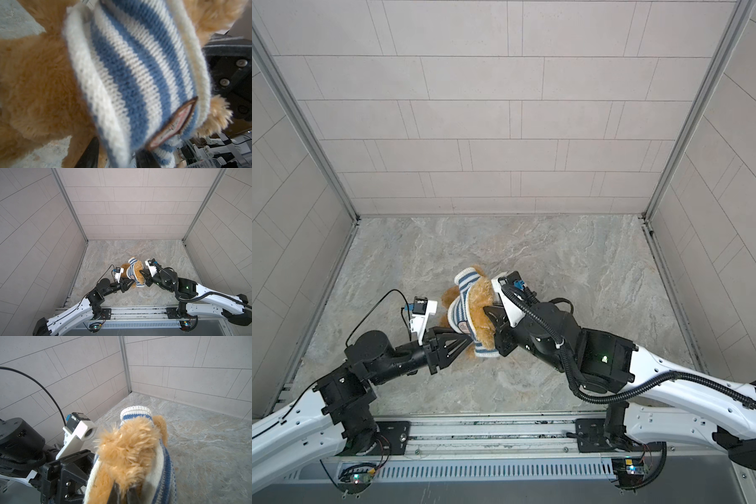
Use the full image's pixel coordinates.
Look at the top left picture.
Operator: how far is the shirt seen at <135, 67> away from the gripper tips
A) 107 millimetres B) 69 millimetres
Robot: B)
